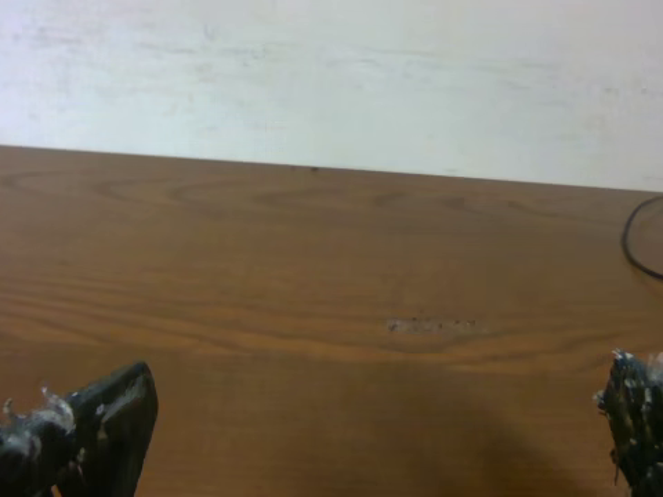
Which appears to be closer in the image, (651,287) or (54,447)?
(54,447)

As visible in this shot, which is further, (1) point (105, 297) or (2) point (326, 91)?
(2) point (326, 91)

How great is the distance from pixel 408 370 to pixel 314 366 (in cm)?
6.6

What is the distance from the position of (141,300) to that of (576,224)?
45.8cm

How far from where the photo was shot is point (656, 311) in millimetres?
367

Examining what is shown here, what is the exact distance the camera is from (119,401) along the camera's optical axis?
8.5cm

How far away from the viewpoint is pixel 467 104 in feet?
1.819

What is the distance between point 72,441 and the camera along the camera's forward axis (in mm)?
73

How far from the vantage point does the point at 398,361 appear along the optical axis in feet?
1.053

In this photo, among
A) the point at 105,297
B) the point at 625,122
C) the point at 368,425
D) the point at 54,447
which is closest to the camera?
the point at 54,447

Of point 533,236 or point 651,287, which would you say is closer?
point 651,287

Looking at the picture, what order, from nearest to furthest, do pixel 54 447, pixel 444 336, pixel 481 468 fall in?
pixel 54 447
pixel 481 468
pixel 444 336

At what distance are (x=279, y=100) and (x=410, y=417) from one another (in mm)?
434

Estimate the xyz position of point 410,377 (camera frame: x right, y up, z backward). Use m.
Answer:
(0.056, -0.090, -0.309)

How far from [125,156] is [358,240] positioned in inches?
14.61

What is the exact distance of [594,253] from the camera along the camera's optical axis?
0.443 m

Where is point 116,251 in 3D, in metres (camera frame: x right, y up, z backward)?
(-0.199, -0.003, -0.436)

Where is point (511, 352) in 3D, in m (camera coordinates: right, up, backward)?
(0.136, -0.079, -0.327)

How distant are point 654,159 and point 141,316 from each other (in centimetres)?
63.9

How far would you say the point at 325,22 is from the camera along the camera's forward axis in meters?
0.524

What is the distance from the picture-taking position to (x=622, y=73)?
1.688 ft

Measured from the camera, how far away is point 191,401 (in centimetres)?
29.5

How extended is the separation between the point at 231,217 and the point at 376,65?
254mm
